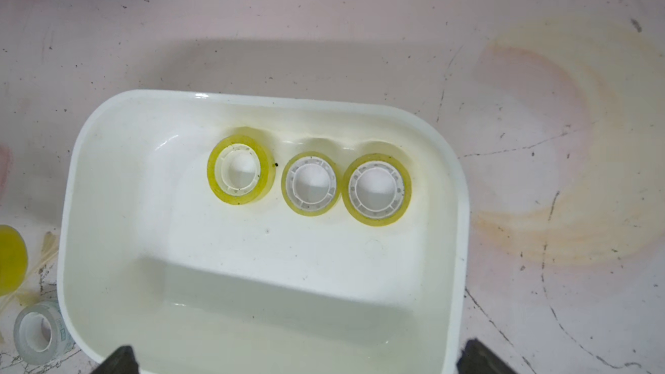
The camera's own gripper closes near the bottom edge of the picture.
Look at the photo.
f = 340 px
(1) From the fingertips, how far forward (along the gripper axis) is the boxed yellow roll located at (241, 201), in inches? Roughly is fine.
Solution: 6
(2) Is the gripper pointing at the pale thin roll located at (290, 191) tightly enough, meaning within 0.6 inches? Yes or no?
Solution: No.
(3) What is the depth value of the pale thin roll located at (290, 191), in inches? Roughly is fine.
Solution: 10
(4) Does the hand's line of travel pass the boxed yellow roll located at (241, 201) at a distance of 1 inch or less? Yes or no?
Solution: No.
